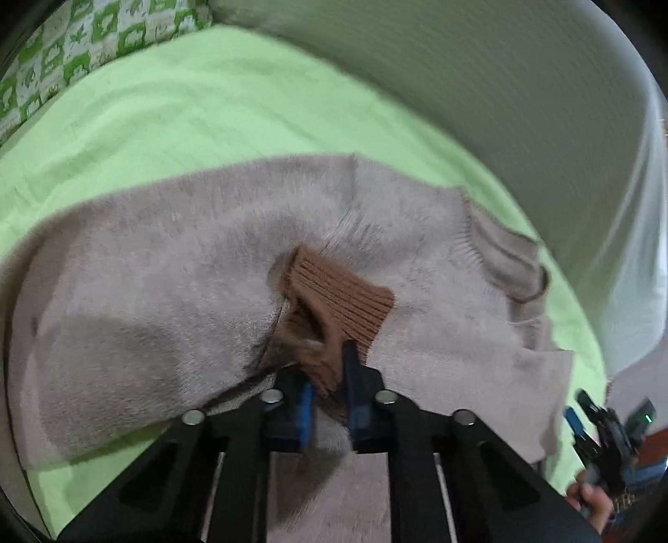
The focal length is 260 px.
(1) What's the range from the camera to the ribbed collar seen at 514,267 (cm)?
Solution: 20 centimeters
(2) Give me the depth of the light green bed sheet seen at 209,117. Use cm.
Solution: 14 centimeters
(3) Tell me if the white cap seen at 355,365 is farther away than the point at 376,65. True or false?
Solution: not in view
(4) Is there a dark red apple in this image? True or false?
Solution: false
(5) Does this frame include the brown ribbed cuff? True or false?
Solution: true
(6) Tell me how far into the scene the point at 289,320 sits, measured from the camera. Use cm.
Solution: 12 centimeters
